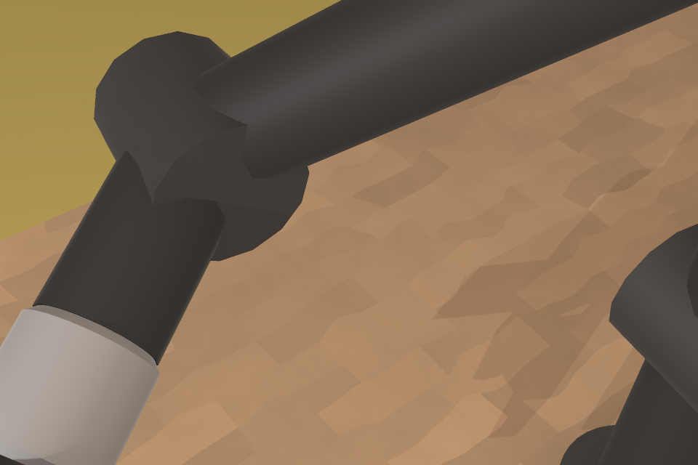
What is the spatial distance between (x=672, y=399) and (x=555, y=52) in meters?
0.145

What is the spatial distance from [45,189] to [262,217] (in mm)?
1495

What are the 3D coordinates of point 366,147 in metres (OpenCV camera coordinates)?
(0.012, -0.058, 0.584)

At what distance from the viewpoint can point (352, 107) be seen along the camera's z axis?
0.775ft

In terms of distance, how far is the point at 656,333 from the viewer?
28.7 centimetres

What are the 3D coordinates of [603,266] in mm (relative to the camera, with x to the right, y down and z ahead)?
(151, 20, 511)

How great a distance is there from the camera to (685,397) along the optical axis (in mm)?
286

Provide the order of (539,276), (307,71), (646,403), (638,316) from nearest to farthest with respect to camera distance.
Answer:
(307,71)
(638,316)
(646,403)
(539,276)

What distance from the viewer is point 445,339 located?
466 mm

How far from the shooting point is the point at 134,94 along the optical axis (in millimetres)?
266

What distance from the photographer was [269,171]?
261 mm

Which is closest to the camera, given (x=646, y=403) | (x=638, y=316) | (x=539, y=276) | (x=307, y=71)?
(x=307, y=71)

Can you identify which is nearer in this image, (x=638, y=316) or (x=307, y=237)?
(x=638, y=316)

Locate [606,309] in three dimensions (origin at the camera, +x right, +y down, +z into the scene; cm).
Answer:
(14.6, 4.3, 48.7)

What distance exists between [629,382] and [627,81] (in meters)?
0.289

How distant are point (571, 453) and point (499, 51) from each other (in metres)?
0.224

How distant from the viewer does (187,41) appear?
28.0 centimetres

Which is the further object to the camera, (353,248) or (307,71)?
(353,248)

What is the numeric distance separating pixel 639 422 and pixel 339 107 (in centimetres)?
17.4

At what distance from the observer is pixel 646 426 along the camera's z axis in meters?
0.316

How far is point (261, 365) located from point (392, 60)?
0.257 metres

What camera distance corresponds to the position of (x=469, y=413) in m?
0.433
